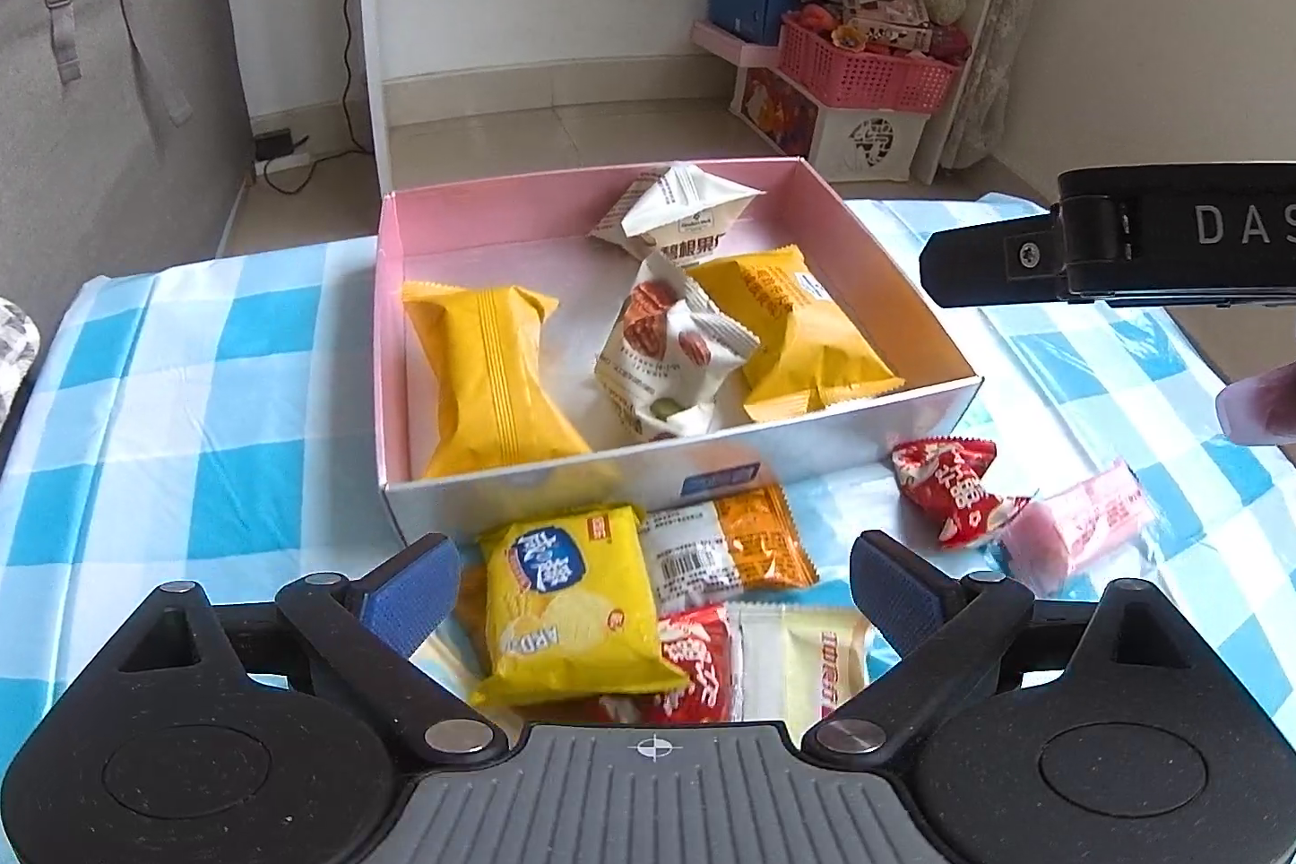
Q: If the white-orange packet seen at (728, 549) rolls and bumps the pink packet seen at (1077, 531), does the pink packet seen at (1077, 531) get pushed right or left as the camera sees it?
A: Right.
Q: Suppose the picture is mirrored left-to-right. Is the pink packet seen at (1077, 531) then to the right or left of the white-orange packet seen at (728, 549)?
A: Left.
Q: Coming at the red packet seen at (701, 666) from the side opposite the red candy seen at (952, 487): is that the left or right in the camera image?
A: Left.
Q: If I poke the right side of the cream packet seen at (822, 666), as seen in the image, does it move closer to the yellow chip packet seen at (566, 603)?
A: Yes.
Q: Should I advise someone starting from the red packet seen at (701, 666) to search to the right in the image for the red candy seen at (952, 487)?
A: Yes.
